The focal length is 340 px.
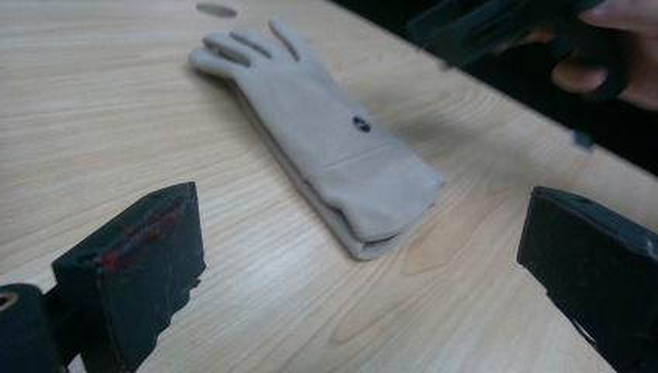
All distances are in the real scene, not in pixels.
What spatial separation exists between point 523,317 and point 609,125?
373 mm

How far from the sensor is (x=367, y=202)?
20.7cm

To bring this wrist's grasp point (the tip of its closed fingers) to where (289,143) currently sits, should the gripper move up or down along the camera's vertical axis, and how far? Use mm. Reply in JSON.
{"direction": "up", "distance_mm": 36}

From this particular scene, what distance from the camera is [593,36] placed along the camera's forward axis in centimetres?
20.2

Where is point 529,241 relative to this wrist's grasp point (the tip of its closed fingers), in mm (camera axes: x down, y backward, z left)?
(7, 27, -42)

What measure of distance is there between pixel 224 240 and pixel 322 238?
5.3 centimetres

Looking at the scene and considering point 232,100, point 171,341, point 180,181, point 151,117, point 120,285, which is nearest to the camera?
point 120,285

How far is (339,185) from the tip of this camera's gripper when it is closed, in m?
0.098

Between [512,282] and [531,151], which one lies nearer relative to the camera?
[512,282]

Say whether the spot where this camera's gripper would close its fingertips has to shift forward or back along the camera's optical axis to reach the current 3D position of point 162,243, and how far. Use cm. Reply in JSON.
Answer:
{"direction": "back", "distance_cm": 4.4}

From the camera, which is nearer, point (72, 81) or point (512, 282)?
point (512, 282)

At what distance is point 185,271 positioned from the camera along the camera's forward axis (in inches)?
3.09

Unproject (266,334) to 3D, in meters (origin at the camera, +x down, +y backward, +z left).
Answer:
(0.063, -0.143, 0.027)

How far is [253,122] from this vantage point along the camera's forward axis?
25.3 centimetres

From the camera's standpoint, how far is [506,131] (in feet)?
1.206

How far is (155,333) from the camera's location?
0.069 meters

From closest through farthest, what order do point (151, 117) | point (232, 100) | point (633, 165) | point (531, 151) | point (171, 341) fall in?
1. point (171, 341)
2. point (151, 117)
3. point (232, 100)
4. point (531, 151)
5. point (633, 165)

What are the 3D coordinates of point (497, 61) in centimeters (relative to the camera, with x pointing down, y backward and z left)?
(-18.2, -48.5, -24.3)

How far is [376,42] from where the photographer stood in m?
0.485

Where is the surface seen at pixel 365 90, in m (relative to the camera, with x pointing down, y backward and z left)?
(-0.101, -0.354, -0.038)

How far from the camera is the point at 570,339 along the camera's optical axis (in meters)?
0.180

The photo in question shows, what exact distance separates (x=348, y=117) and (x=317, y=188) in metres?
0.066

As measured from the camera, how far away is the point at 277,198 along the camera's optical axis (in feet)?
0.673

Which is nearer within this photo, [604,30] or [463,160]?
[604,30]

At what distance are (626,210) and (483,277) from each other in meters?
0.206

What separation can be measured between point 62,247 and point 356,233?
141 millimetres

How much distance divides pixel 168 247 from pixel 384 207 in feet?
0.508
